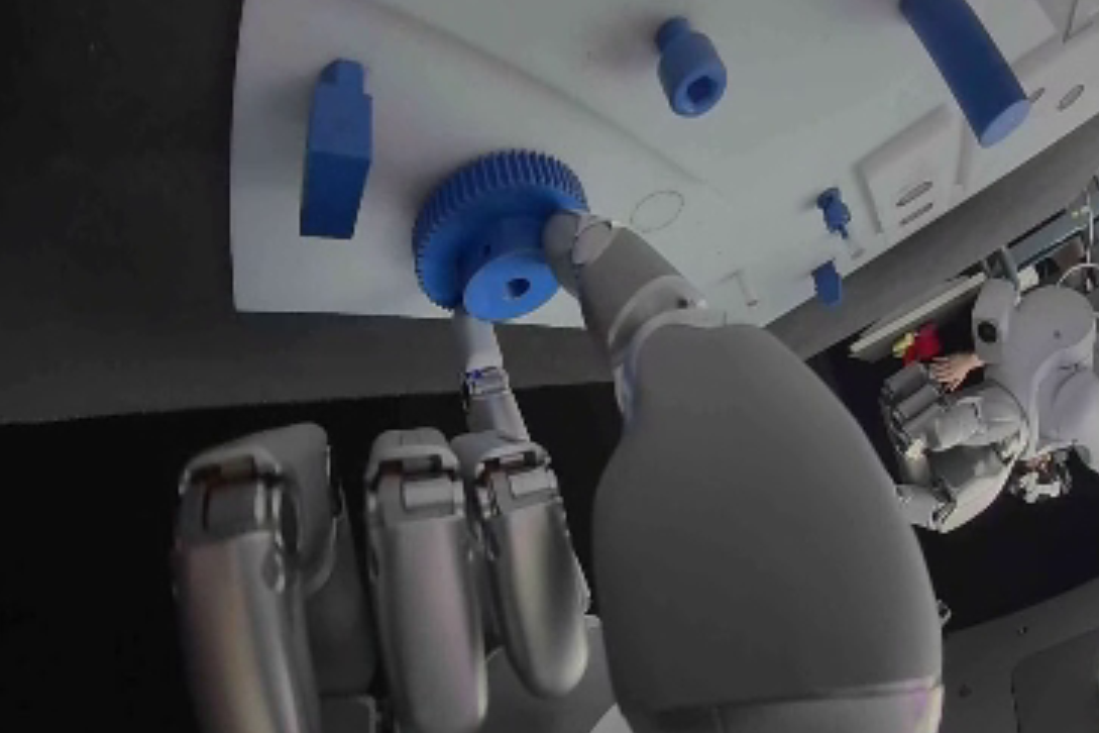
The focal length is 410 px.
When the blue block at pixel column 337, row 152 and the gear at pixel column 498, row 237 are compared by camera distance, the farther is the gear.
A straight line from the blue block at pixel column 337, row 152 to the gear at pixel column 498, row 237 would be six centimetres long.
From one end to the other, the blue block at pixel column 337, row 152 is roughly three centimetres.
